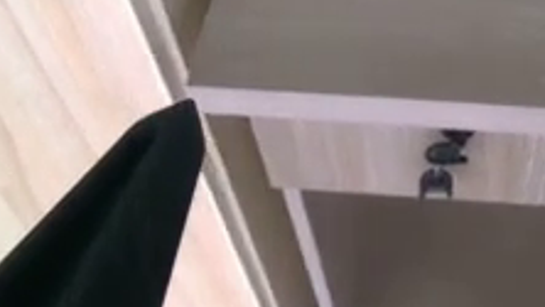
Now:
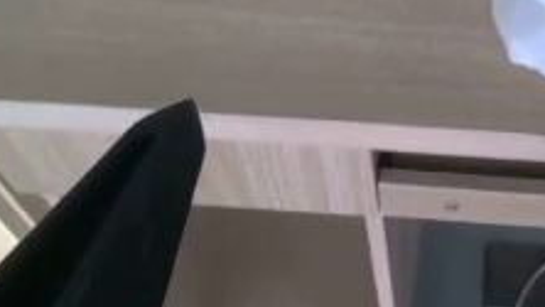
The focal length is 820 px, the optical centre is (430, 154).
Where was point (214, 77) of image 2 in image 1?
[530, 72]
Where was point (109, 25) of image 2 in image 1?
[410, 20]
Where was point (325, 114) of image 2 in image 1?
out of view
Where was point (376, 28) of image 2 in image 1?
out of view
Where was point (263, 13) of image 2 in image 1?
out of view
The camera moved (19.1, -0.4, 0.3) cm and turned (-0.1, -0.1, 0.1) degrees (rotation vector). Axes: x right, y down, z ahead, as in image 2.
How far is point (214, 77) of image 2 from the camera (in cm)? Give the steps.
Match in image 1: (530, 72)
Lens distortion: small
Without the rotation = (530, 72) rotated by (0.1, 0.1, -0.1) degrees = (531, 70)
Shift in x = 531 - 214 = 317 px
Pixels from centre = 531 - 430 = 101 px
Depth = (focal length × move right - pixels from centre × move ahead) / shift = (820 × 19.1 - 101 × 0.3) / 317 = (15662 - 30.3) / 317 = 15631.7 / 317 = 49.3 cm
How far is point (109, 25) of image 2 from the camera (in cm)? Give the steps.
Match in image 1: (410, 20)
Lens distortion: small
Without the rotation = (410, 20) rotated by (0.1, 0.1, -0.1) degrees = (411, 19)
Shift in x = 411 - 109 = 302 px
Pixels from centre = 411 - 430 = -19 px
Depth = (focal length × move right - pixels from centre × move ahead) / shift = (820 × 19.1 - (-19) × 0.3) / 302 = (15662 - (-5.7)) / 302 = 15667.7 / 302 = 51.9 cm
